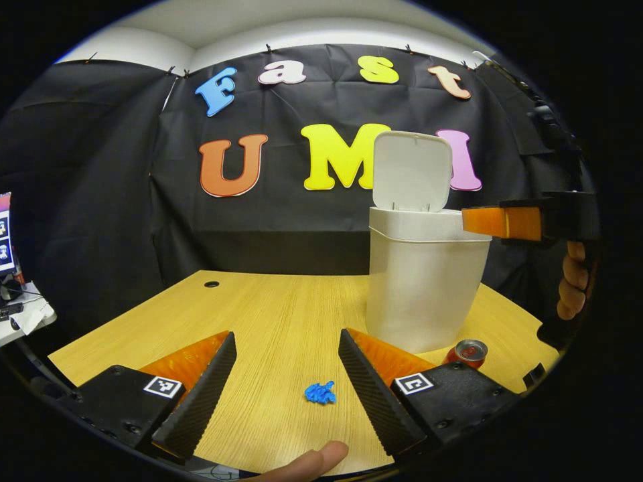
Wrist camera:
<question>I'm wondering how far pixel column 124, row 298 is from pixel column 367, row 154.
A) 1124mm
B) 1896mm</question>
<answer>A)</answer>
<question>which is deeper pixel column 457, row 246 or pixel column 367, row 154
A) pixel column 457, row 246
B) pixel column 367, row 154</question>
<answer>B)</answer>
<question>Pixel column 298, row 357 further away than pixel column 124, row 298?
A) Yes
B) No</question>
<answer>B)</answer>
